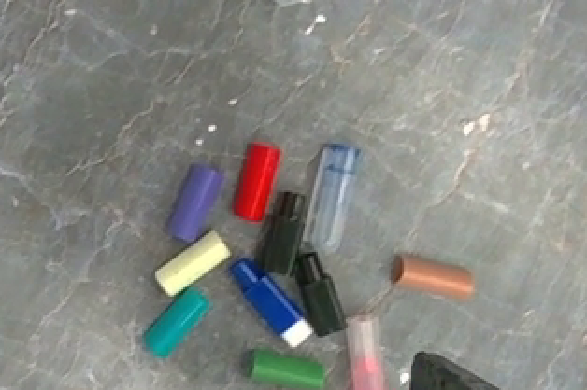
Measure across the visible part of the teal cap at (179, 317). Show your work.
True size ≈ 3.2 cm
Edge pixels: (150, 352), (201, 292)
Size in pixels = √((201 - 150)² + (352 - 292)²) = 79 px
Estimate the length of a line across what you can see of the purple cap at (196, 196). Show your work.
True size ≈ 3.1 cm
Edge pixels: (180, 239), (209, 166)
Size in pixels = √((209 - 180)² + (239 - 166)²) = 79 px
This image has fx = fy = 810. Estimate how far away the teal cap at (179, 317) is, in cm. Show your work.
Depth = focal length · true size / size in pixels = 810 · 3.2 / 79 = 32.8 cm
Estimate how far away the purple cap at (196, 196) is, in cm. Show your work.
Depth = focal length · true size / size in pixels = 810 · 3.1 / 79 = 31.8 cm
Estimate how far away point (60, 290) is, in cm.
33.6
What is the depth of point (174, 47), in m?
0.322
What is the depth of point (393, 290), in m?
0.337
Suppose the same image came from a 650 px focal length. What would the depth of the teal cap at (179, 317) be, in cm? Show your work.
Depth = focal length · true size / size in pixels = 650 · 3.2 / 79 = 26.3 cm
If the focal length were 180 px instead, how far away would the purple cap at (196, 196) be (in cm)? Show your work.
Depth = focal length · true size / size in pixels = 180 · 3.1 / 79 = 7.1 cm
